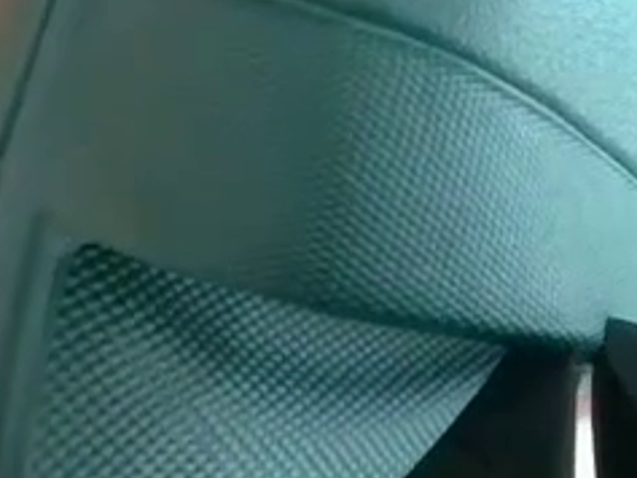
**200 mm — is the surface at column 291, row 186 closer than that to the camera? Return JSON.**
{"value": true}

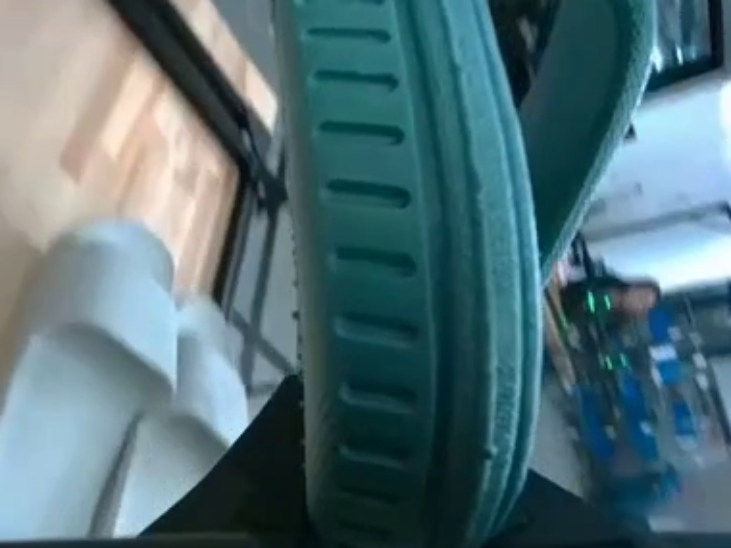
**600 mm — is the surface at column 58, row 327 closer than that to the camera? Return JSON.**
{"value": true}

